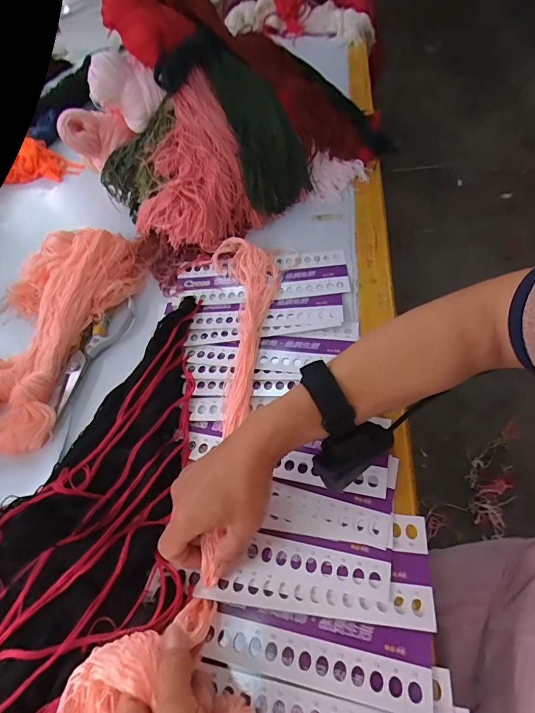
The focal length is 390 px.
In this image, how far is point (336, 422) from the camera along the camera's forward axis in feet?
1.059

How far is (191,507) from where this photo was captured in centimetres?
30.5

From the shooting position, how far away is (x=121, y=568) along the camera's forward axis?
328 mm

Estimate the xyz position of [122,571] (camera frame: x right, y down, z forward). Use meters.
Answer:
(-0.124, 0.185, 0.332)

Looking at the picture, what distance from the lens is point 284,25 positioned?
3.805 ft

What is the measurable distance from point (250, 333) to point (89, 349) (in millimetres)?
212

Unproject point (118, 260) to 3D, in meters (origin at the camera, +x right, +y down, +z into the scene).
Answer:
(-0.213, -0.138, 0.551)

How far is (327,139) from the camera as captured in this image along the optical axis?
2.166ft

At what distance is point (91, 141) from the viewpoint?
1.987 ft

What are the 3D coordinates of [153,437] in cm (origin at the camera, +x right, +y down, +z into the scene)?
(-11.9, 8.4, 40.4)

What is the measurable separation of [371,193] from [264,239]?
0.190m

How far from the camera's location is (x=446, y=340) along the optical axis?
29.3cm

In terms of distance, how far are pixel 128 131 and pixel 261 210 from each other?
24.4 cm

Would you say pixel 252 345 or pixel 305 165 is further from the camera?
pixel 305 165

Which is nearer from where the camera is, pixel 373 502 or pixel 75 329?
pixel 373 502

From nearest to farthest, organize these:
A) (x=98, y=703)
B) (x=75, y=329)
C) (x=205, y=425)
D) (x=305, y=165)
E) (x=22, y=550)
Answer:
1. (x=98, y=703)
2. (x=22, y=550)
3. (x=205, y=425)
4. (x=75, y=329)
5. (x=305, y=165)

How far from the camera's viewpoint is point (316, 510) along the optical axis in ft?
1.191

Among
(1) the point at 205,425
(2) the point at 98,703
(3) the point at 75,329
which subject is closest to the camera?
(2) the point at 98,703

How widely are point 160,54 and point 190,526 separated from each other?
60.1cm

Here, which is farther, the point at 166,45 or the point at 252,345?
the point at 166,45

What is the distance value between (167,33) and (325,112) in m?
0.269

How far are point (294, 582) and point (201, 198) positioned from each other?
48.8cm

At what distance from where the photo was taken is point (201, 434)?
421 millimetres
